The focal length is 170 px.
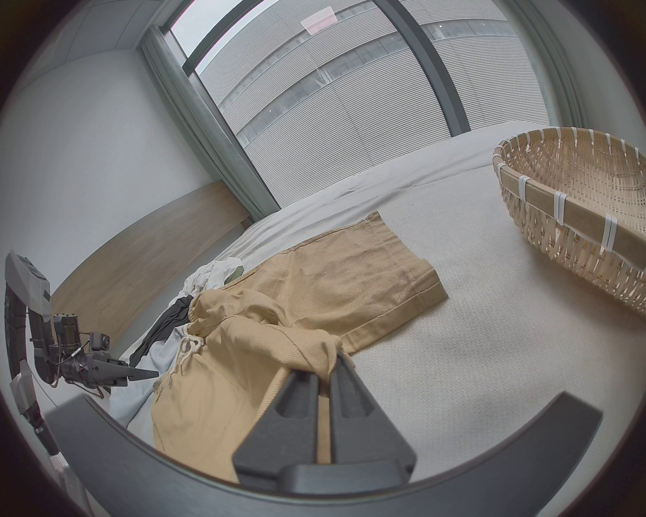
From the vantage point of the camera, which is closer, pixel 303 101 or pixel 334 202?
pixel 334 202

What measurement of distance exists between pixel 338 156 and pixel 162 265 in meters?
1.230

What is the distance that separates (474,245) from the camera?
142 mm

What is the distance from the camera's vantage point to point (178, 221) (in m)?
0.867

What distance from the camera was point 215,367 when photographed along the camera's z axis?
0.187 metres

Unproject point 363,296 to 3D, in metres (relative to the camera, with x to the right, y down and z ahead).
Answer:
(0.039, 0.034, 0.162)

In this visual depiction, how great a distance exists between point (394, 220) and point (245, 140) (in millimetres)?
1384

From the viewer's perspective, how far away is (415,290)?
0.418 ft

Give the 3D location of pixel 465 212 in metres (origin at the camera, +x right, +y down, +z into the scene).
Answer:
(0.191, -0.063, 0.188)

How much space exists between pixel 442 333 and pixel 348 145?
1.160 metres

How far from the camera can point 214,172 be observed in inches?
45.49

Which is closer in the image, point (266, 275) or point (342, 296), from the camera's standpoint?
point (342, 296)

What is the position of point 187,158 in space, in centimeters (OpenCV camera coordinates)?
(-106.1, -79.4, 102.7)

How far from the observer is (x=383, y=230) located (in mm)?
263

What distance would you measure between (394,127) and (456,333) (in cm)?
116.6

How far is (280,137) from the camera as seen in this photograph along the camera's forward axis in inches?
40.90

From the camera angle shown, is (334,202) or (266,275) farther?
(334,202)

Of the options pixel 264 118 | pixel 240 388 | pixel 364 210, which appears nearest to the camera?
pixel 240 388

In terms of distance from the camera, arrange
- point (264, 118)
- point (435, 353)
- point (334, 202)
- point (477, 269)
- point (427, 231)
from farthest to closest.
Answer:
point (264, 118), point (334, 202), point (427, 231), point (477, 269), point (435, 353)

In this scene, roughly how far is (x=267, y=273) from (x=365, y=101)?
44.38 inches

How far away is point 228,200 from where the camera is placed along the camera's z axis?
122.4 cm

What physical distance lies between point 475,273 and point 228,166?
145.2 cm

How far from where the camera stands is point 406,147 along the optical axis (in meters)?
0.880
